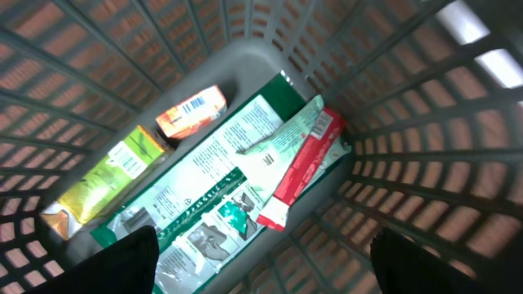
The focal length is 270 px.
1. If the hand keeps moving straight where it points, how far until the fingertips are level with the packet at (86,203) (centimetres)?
Estimated 14.1 centimetres.
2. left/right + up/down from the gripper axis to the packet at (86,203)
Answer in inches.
The gripper should go 7.0 inches to the left and 3.7 inches down.
